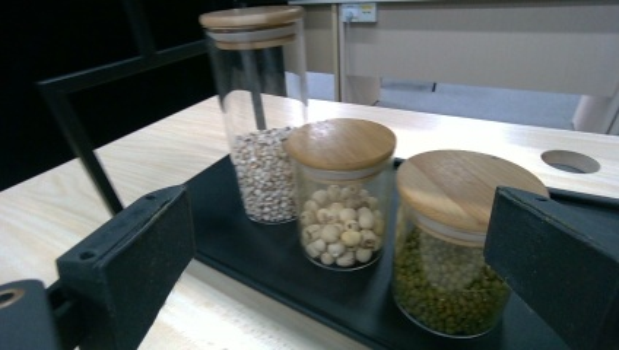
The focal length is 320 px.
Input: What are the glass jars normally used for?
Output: Storing dry food
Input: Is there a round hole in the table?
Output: Yes, there is a round hole in the table.
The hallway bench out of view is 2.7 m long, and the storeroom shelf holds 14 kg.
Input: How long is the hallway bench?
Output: The hallway bench is 2.7 m long.
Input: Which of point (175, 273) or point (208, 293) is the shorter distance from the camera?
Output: Point (175, 273) is the nearer one.
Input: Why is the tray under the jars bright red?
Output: The tray under the jars is black, not bright red.
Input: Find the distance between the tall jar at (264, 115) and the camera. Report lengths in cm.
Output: 23.8 centimetres from the camera.
